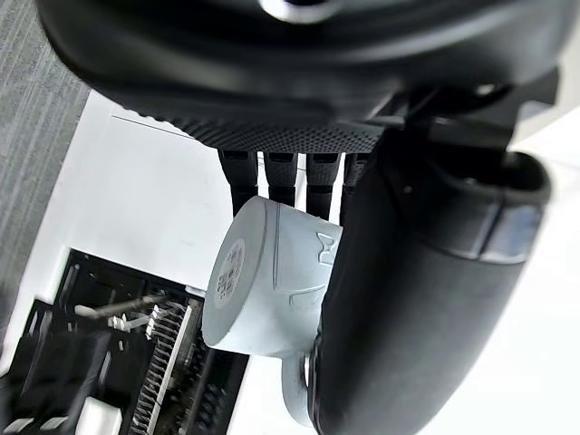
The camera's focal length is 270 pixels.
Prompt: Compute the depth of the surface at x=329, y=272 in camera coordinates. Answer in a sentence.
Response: The camera is 10.7 cm from the surface at x=329, y=272.

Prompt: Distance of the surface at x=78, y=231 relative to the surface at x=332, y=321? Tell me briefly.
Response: Somewhere around 101.7 cm.

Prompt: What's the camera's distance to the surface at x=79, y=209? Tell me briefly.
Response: 82.3 cm.

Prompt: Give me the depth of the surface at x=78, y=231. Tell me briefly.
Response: 81.7 cm.

